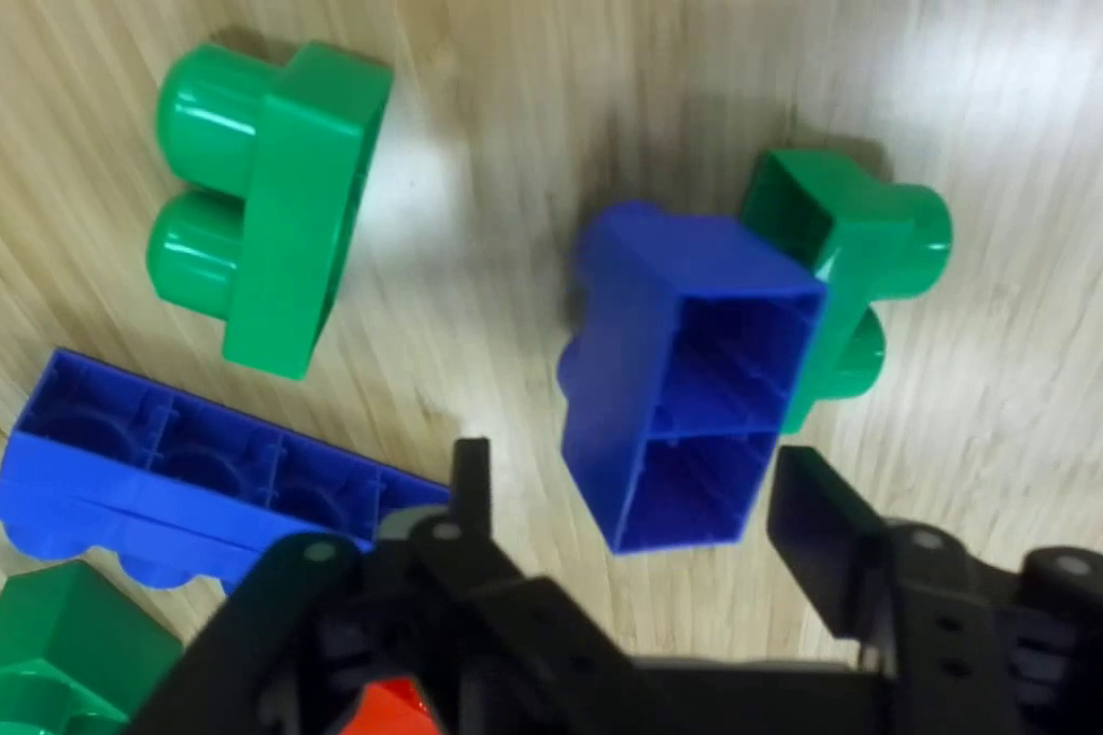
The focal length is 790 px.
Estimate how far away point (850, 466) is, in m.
0.257
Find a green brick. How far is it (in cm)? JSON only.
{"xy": [846, 268], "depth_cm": 15.8}
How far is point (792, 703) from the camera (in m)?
0.090
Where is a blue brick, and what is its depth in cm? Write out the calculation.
Pixel: (620, 361)
Opposite edges: (651, 551), (710, 217)
Apparent size = √((710 - 651)² + (551 - 217)²) = 339 px
Real size ≈ 7.3 cm
Distance = focal length · real size / apparent size = 790 · 7.3 / 339 = 17.0 cm
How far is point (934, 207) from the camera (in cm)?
17.0
